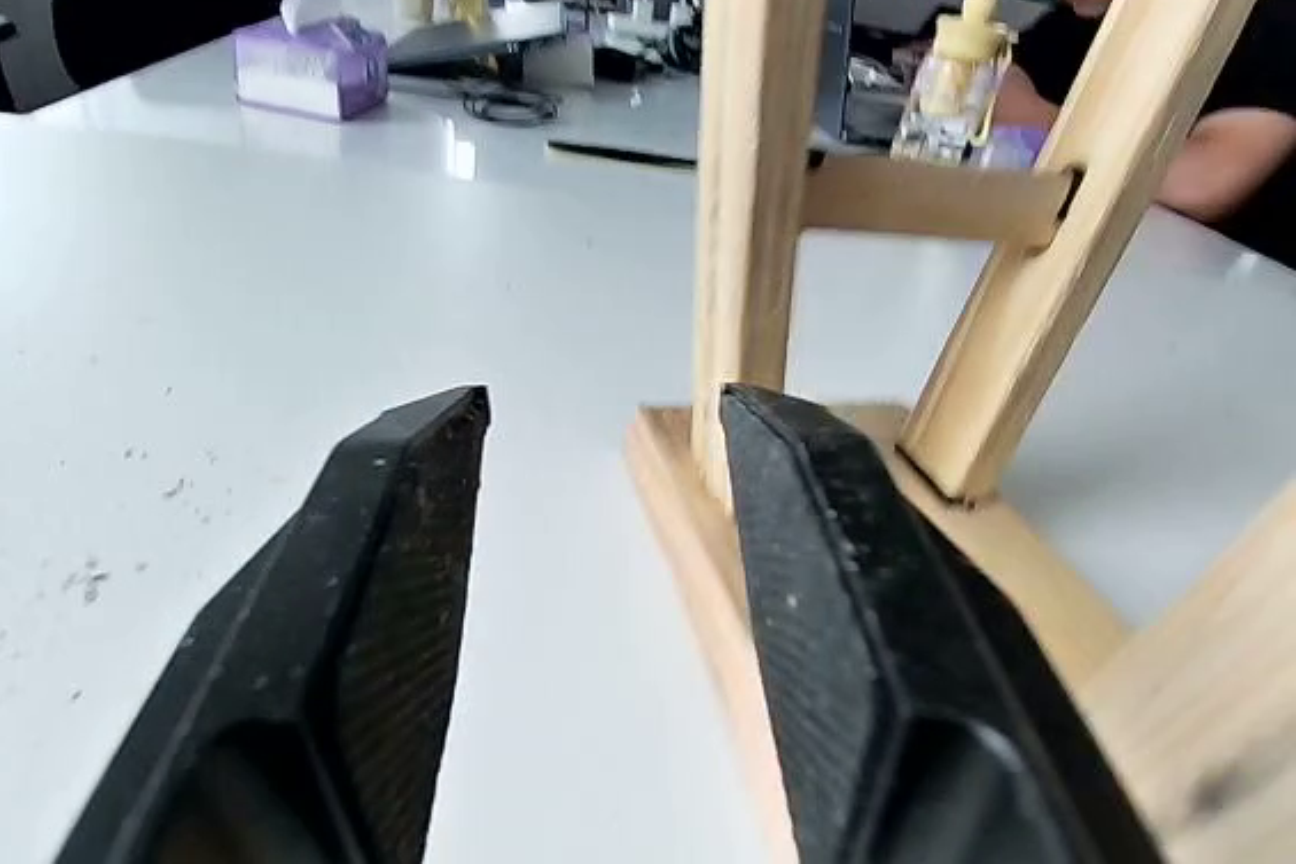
(1) How much jaw opening does the purple tissue box near (324, 72) require?
Solution: about 7.4 centimeters
(2) Give me the range from the camera to the purple tissue box near (324, 72).
Solution: about 60.1 centimeters
